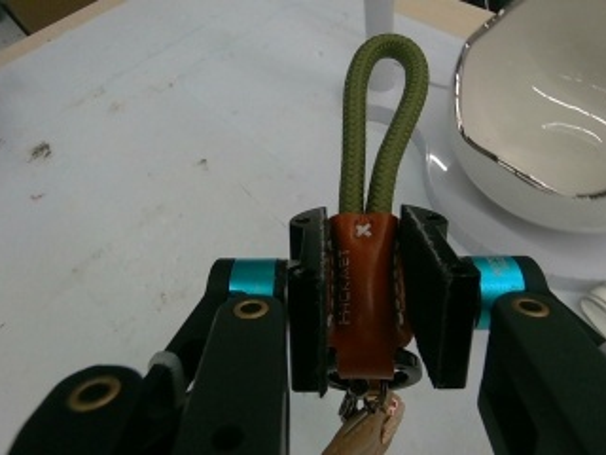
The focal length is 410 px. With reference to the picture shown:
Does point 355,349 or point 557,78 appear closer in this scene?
point 355,349

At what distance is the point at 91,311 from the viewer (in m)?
0.268

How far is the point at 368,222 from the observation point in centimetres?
9.5

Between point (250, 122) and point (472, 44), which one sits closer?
point (472, 44)

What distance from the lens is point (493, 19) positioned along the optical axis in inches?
8.87

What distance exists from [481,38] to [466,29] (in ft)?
0.672

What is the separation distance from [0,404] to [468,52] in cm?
32.9

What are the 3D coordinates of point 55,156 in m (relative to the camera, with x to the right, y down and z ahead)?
(-0.212, -0.061, 0.362)

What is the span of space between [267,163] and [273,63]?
0.417ft

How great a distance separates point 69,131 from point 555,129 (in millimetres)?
393

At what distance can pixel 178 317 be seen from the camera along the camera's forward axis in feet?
0.837

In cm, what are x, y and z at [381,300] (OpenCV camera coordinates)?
(1.8, 1.6, 9.1)

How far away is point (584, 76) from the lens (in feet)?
0.777

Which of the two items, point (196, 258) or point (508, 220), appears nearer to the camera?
point (508, 220)

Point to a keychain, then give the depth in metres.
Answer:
[366,279], 0.092 metres

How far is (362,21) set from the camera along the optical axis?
40.1 centimetres

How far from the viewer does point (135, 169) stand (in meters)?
0.336

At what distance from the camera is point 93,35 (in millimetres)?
471
